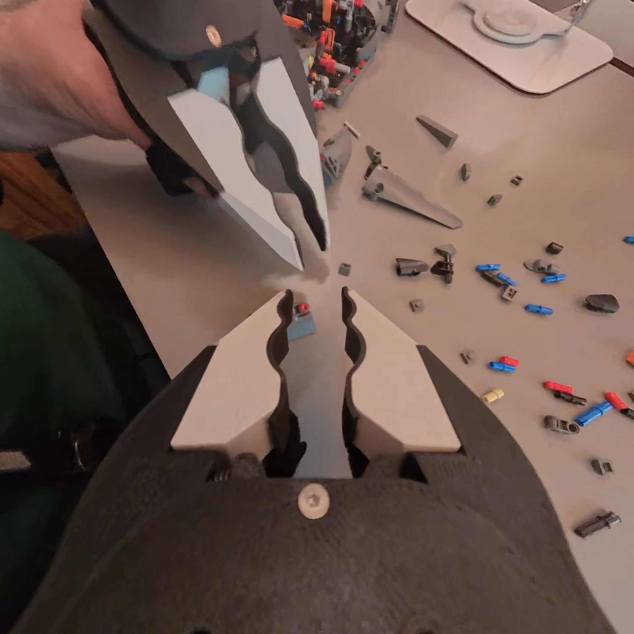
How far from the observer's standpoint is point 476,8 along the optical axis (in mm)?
341

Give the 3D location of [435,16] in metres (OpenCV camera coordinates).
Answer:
(0.150, -0.383, 0.339)

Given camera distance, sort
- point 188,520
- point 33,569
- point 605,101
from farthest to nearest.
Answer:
point 605,101 > point 33,569 > point 188,520

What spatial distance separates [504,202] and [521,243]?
44 millimetres

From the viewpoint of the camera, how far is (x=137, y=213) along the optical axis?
21.4 cm

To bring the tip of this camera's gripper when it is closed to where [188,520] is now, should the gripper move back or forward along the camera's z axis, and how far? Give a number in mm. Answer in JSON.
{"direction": "back", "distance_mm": 106}

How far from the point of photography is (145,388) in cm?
20.2

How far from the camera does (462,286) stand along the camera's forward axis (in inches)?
7.86

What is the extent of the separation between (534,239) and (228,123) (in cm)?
24.1

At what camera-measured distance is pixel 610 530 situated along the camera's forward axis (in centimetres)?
14.5

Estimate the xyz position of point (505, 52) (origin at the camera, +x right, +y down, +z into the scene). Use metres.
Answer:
(0.222, -0.312, 0.314)

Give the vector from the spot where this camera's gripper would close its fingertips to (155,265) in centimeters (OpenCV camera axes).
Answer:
(-12.0, -2.3, 4.5)

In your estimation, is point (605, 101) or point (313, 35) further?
point (605, 101)

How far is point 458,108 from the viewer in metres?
0.279

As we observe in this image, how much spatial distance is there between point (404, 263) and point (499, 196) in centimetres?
11.1

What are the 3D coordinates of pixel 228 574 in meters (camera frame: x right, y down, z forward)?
(-0.014, 0.040, 0.041)

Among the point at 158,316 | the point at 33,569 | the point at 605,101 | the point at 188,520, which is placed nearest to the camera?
the point at 188,520

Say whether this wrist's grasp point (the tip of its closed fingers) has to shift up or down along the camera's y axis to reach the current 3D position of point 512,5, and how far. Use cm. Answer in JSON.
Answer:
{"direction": "up", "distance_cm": 39.8}

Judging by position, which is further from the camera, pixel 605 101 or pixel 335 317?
pixel 605 101

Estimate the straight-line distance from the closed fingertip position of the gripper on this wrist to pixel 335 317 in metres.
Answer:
0.040

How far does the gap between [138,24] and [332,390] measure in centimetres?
19.1

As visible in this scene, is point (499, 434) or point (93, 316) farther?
point (93, 316)

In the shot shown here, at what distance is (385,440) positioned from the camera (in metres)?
0.066

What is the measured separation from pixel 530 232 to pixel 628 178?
0.431 feet

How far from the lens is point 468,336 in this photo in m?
0.185

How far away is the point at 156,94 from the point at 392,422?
0.158m

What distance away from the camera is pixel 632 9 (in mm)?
373
